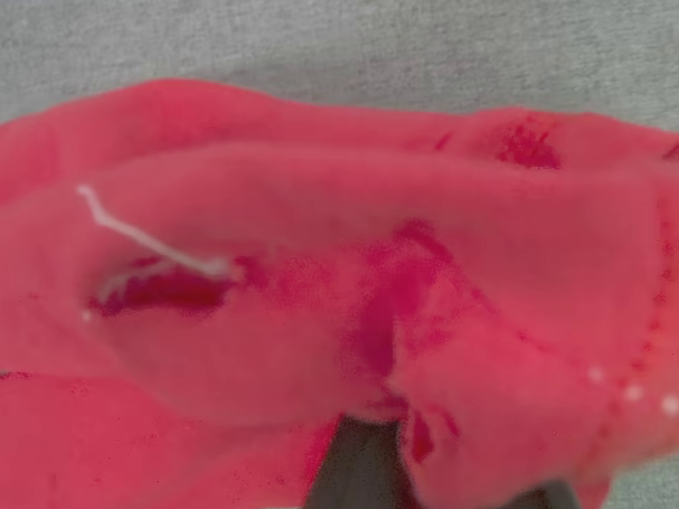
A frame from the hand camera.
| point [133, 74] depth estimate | 17.2cm |
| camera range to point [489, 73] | 14.7cm |
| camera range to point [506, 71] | 14.6cm |
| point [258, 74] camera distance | 16.3cm |
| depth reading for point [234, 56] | 16.5cm |
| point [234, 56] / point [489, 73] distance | 7.5cm |
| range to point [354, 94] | 15.6cm |
